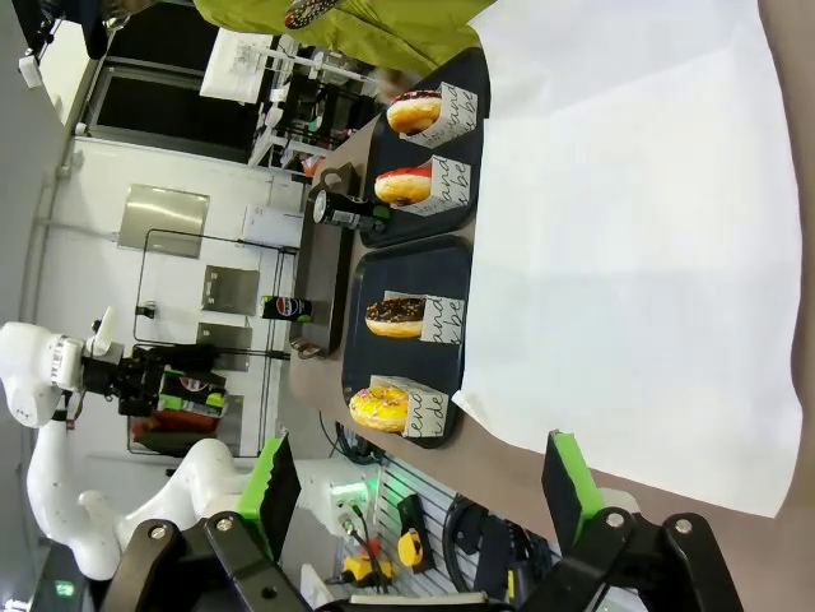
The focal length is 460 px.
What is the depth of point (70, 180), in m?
3.140
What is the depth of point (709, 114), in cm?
27.2
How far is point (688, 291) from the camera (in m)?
0.289
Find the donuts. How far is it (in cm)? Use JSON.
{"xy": [382, 408], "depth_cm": 55.0}
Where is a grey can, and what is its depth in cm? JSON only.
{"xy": [344, 214], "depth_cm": 68.3}
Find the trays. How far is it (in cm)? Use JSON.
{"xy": [395, 364], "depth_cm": 66.5}
